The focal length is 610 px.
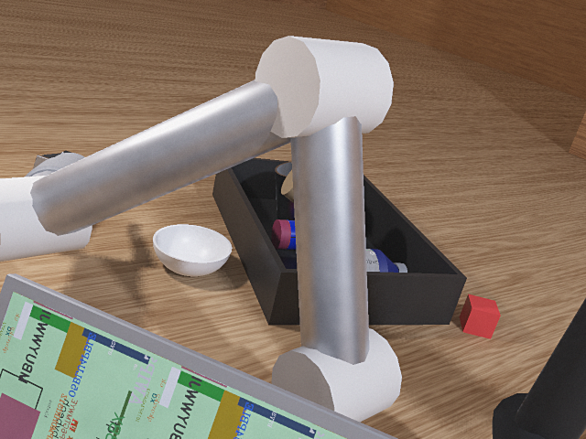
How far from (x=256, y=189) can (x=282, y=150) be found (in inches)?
12.37

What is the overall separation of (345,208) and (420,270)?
0.46 m

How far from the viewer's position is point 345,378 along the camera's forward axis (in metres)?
0.47

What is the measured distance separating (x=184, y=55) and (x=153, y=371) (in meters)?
1.86

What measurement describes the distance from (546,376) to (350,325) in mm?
144

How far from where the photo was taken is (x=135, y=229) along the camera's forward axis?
2.908 ft

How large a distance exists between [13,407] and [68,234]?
0.662 ft

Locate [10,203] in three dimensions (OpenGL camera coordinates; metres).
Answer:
(-0.239, 0.014, -0.515)

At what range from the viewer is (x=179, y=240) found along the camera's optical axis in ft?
2.77

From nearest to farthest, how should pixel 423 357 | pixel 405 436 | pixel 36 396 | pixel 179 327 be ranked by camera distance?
pixel 36 396 → pixel 405 436 → pixel 179 327 → pixel 423 357

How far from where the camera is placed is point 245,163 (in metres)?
1.04

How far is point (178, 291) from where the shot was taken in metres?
0.76

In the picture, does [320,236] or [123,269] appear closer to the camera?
[320,236]

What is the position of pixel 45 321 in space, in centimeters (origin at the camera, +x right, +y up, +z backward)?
(-15.4, -6.3, -37.8)

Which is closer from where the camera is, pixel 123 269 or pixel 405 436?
pixel 405 436

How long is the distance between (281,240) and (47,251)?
0.40 meters

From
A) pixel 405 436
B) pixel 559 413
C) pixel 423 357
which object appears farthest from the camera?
pixel 423 357

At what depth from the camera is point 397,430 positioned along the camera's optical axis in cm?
61.9

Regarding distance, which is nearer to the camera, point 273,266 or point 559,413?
point 559,413

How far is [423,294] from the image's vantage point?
0.79m

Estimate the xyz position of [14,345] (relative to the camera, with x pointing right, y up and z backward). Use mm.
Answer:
(-175, -79, -382)

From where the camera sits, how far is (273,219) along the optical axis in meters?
1.01

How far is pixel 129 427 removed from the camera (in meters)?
0.36
